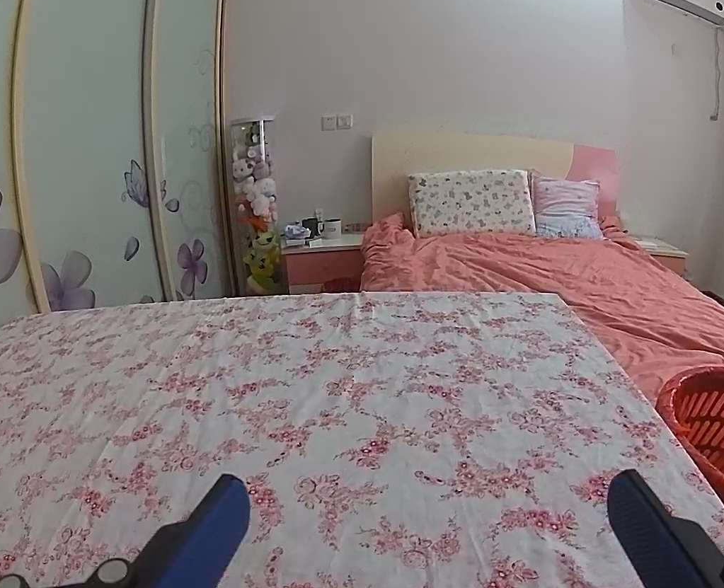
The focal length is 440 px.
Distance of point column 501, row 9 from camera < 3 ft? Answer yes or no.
No.

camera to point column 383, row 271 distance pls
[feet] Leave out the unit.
6

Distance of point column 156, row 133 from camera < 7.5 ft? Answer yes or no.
Yes.

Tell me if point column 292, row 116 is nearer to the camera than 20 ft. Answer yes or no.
Yes.

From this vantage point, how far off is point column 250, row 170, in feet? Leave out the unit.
8

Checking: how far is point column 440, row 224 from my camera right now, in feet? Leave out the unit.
7

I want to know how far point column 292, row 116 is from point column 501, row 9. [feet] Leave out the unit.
5

